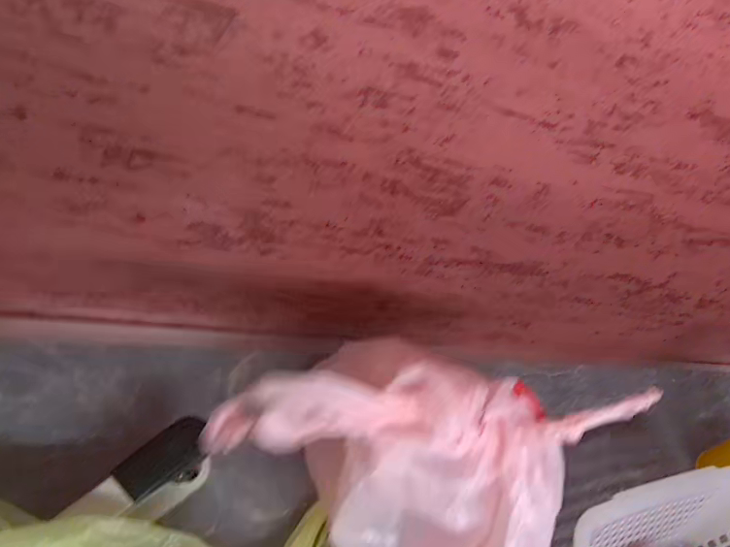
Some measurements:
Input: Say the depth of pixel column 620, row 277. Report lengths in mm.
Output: About 627 millimeters from the camera.
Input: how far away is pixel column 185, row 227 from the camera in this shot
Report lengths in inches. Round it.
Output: Maybe 20 inches.
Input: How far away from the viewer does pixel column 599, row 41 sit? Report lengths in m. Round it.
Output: I'd say 0.40 meters.
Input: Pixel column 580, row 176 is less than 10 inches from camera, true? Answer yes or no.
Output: no
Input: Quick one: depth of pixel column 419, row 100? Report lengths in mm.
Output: Around 422 millimeters.
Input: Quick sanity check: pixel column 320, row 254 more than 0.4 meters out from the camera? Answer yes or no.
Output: yes
